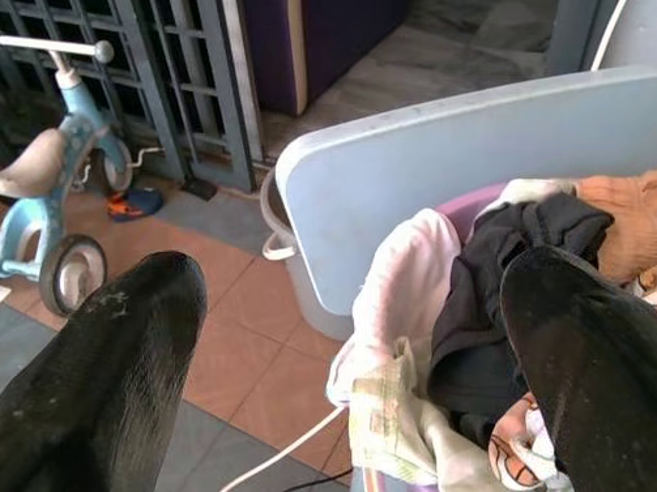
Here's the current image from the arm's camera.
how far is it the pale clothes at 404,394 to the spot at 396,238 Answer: Around 13.5 cm.
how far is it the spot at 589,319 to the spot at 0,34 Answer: Around 145.8 cm.
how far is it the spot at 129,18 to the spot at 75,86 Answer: Around 20.7 cm.
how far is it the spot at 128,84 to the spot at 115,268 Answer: Around 45.5 cm.
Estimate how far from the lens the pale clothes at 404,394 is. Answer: Around 29.5 cm.
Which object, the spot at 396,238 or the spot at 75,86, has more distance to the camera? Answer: The spot at 75,86.
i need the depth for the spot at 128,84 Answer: Around 129.0 cm.
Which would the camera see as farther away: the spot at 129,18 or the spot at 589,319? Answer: The spot at 129,18.
